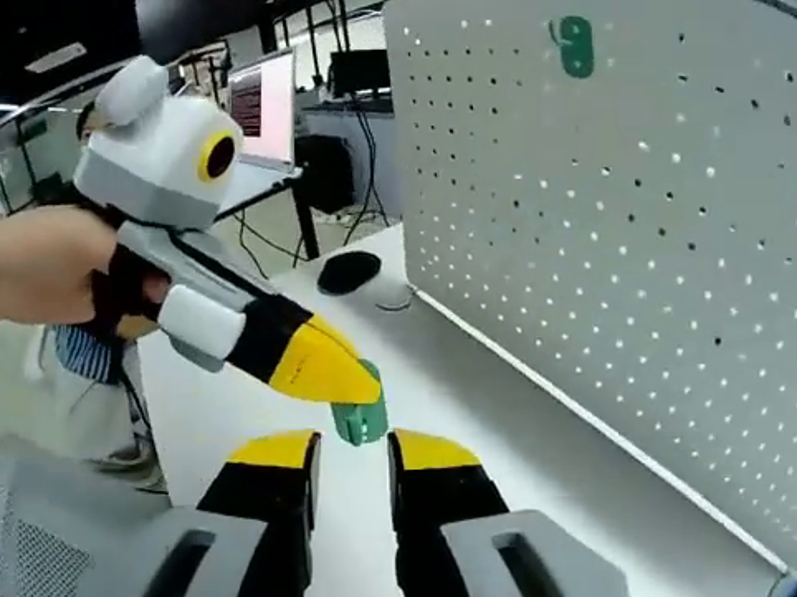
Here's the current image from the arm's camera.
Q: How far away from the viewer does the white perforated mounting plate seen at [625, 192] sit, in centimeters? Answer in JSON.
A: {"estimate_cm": 18.0}
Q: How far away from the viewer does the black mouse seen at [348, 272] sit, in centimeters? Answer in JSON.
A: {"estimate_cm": 52.2}
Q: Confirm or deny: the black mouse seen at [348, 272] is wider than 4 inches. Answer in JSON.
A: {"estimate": false}
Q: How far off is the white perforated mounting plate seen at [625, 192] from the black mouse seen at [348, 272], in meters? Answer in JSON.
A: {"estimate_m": 0.396}
